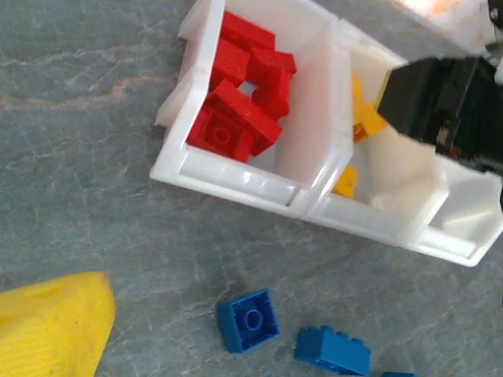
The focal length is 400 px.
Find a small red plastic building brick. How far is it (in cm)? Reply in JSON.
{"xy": [239, 30], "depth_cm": 34.6}
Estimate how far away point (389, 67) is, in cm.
41.1
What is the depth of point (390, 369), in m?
0.35
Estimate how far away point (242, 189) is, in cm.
28.5
